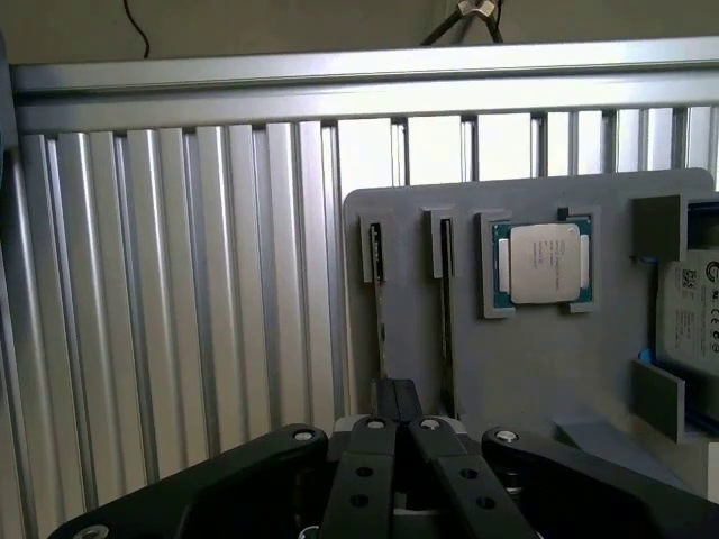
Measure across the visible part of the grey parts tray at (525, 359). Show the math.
Real size ≈ 17.6 cm
Opposite edges: (350, 316), (654, 299)
Size in the image = √((654 − 350)² + (316 − 299)²) = 304 px
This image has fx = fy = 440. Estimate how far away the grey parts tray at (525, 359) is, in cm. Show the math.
Depth = focal length × real size ÷ size in the image = 440 × 17.6 ÷ 304 = 25.5 cm
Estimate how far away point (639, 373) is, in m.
0.250
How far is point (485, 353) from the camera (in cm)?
25.7
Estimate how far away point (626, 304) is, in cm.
25.3
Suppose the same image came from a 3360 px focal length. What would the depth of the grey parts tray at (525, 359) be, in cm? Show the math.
Depth = focal length × real size ÷ size in the image = 3360 × 17.6 ÷ 304 = 194.5 cm
